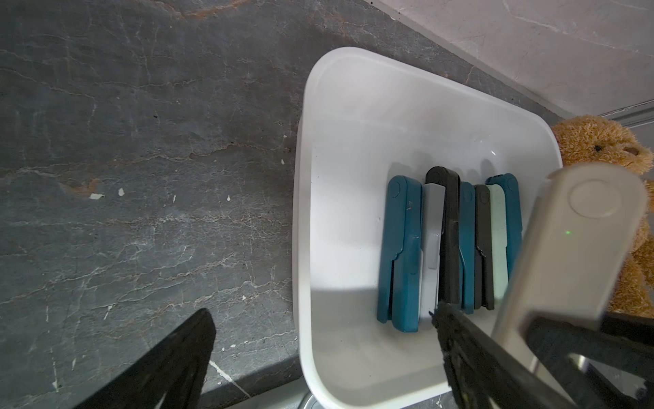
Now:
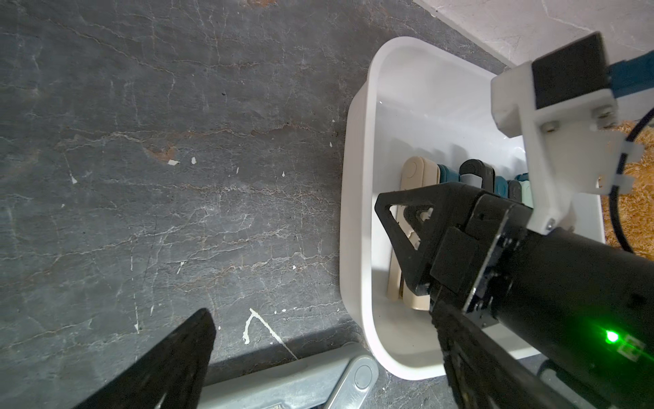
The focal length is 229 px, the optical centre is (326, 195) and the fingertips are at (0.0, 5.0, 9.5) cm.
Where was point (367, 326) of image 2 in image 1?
[306, 361]
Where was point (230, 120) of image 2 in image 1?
[164, 144]
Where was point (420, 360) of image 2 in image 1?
[373, 395]
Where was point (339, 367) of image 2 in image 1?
[293, 405]
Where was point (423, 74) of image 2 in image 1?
[374, 84]
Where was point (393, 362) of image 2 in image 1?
[335, 402]
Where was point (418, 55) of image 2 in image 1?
[365, 66]
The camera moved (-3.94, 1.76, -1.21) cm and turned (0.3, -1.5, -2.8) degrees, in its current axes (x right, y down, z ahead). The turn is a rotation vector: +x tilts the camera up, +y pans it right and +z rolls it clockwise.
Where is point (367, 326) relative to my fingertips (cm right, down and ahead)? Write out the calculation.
Match in image 1: (306, 361)
Lens distortion: small
Corrected for the turn = (306, 361) rotated by (-0.3, 1.5, 2.8) degrees = (304, 361)
Disparity in x = 304 - 367 = -63 px
Pixels from centre = 304 - 326 = -22 px
Depth = (focal length × move right - pixels from centre × move ahead) / disparity = (229 × (-3.94) - (-22) × (-1.21)) / (-63) = (-902.26 - 26.62) / (-63) = -928.88 / (-63) = 14.7 cm
Right of the camera ≈ 2.6 cm
Down from the camera ≈ 7.8 cm
From the fingertips = (right, down, depth) - fingertips = (2.6, 7.8, 14.7) - (0.0, 5.0, 9.5) = (2.6, 2.8, 5.2) cm
If I closed now, would that point be between the fingertips? no
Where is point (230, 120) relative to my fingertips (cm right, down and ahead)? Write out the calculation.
Match in image 1: (164, 144)
Lens distortion: small
Corrected for the turn = (164, 144) rotated by (-0.3, 1.5, 2.8) degrees = (176, 139)
Disparity in x = 176 - 230 = -54 px
Pixels from centre = 176 - 326 = -150 px
Depth = (focal length × move right - pixels from centre × move ahead) / disparity = (229 × (-3.94) - (-150) × (-1.21)) / (-54) = (-902.26 - 181.5) / (-54) = -1083.76 / (-54) = 20.1 cm
Right of the camera ≈ -8.4 cm
Down from the camera ≈ -6.2 cm
From the fingertips = (right, down, depth) - fingertips = (-8.4, -6.2, 20.1) - (0.0, 5.0, 9.5) = (-8.4, -11.2, 10.6) cm
If I closed now, would that point be between the fingertips? no
